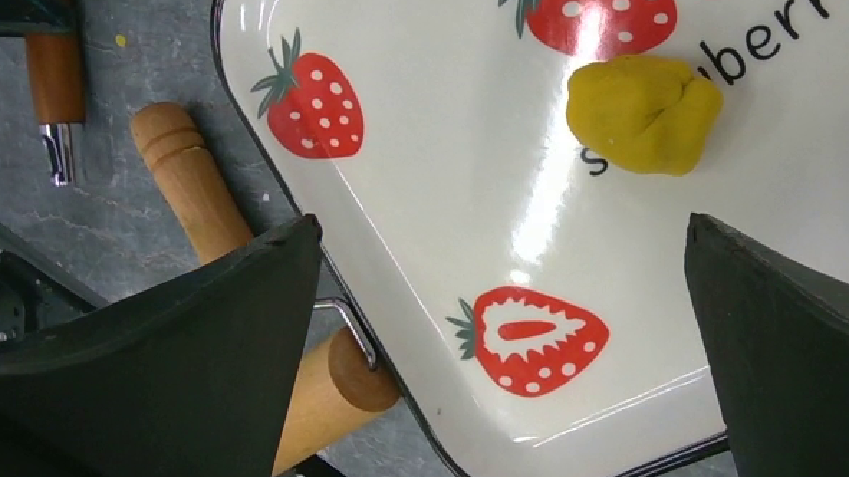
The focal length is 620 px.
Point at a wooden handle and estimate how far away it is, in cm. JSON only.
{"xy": [55, 52], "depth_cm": 35.0}
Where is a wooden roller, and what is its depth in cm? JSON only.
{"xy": [346, 394], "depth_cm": 25.2}
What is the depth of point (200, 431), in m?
0.091
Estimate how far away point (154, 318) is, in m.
0.084
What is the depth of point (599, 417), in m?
0.235
